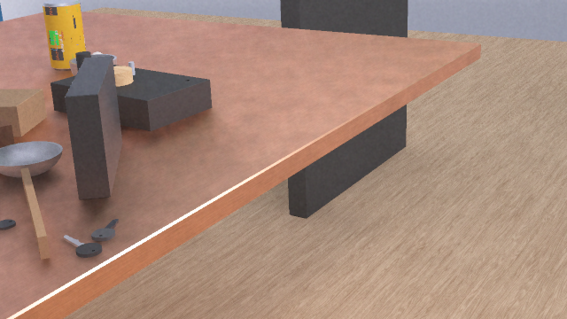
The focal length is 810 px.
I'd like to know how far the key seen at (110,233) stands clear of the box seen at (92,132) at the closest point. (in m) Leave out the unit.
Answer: 0.069
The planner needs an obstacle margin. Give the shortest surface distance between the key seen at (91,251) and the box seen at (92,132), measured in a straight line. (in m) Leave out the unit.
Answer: 0.097
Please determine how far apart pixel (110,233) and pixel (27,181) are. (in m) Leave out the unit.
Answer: 0.152
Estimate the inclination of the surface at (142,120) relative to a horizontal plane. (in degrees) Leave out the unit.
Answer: 90
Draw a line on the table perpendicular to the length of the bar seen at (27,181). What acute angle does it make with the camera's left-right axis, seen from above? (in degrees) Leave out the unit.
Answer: 21
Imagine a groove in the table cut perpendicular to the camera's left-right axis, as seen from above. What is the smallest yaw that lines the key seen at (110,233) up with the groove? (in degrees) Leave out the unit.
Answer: 14
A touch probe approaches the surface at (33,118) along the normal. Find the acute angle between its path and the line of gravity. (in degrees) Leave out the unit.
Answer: 90
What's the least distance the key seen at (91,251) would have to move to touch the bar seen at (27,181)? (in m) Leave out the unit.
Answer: 0.017
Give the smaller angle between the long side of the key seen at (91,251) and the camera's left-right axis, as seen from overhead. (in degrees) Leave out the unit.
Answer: 37
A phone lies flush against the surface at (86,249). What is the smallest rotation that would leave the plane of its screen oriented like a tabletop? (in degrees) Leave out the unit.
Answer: 1
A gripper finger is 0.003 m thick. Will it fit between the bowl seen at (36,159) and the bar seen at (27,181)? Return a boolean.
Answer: true
